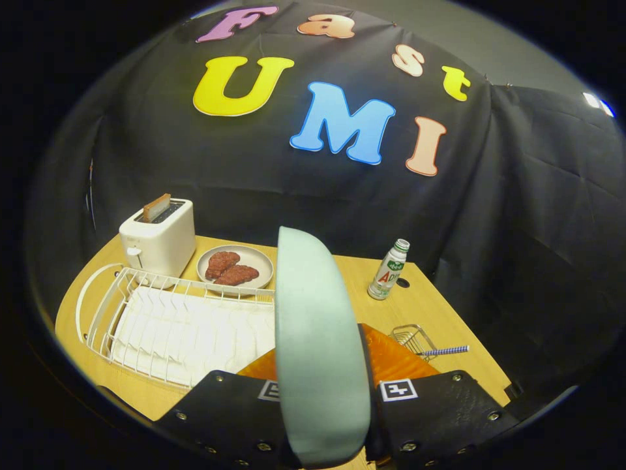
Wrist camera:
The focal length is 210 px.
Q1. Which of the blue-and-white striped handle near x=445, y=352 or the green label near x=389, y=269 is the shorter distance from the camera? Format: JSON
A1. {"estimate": "blue-and-white striped handle"}

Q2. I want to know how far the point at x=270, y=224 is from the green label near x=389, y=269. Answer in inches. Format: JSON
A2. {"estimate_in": 17.9}

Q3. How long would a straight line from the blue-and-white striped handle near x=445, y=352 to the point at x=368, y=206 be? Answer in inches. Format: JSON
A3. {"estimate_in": 25.9}

